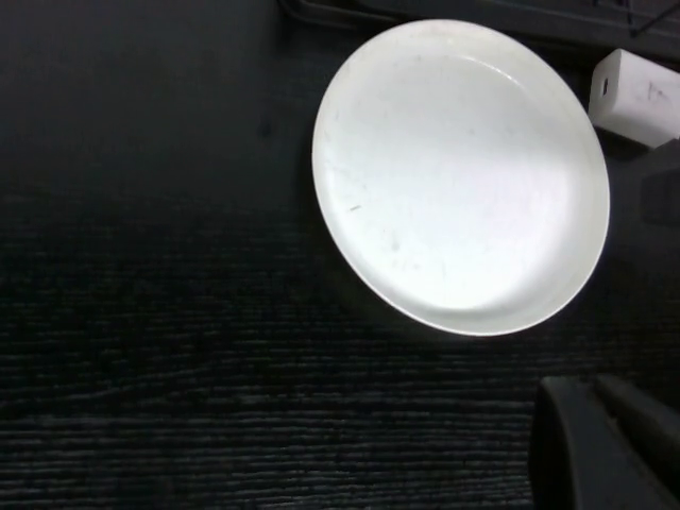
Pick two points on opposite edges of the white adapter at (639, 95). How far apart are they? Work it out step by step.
True span ≈ 5.1 cm
Opposite edges: (624, 136), (653, 62)
Span in pixels = √((653 - 624)² + (136 - 62)²) = 79 px
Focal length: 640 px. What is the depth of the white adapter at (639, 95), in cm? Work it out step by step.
Distance = focal length × true span / span in pixels = 640 × 5.1 / 79 = 41.3 cm
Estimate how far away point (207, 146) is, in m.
0.37
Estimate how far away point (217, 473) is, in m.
0.33
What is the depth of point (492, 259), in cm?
40.3
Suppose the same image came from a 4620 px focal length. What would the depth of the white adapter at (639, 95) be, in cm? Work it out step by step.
Distance = focal length × true span / span in pixels = 4620 × 5.1 / 79 = 298.3 cm
